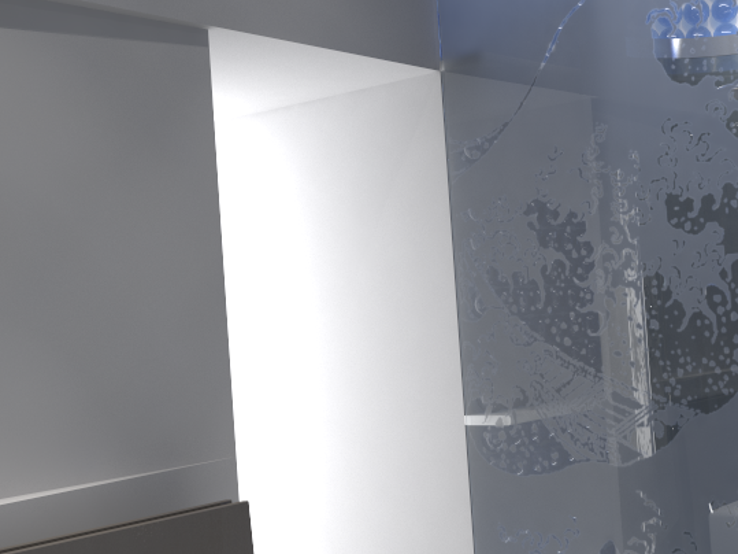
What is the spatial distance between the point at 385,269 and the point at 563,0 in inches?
42.1

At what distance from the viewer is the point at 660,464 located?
3.35 m

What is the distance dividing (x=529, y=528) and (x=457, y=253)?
878mm

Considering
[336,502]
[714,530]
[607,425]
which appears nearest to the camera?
[714,530]

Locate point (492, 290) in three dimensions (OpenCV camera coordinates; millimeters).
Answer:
(381, 40, 3732)

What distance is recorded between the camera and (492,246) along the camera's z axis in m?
3.73

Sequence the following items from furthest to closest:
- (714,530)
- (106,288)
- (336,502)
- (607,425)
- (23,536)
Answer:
(336,502) → (607,425) → (714,530) → (106,288) → (23,536)

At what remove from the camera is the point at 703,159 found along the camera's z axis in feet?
10.7

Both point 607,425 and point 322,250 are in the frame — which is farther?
point 322,250

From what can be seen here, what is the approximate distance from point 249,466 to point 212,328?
1525mm

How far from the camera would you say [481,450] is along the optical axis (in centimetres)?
377

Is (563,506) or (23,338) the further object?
(563,506)

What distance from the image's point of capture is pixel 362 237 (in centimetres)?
412

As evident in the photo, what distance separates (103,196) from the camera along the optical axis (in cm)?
289

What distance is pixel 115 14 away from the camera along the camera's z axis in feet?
9.69

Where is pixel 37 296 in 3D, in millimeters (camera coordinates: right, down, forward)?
(-732, 44, 2737)

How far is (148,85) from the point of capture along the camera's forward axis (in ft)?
9.88

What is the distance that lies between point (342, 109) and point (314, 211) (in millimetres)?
374

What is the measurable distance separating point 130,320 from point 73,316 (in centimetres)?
16

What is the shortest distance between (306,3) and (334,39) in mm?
141

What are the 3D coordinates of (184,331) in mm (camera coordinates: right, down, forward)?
(-456, 134, 3035)

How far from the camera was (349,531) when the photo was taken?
4.19 meters

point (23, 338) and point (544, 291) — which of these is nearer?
point (23, 338)
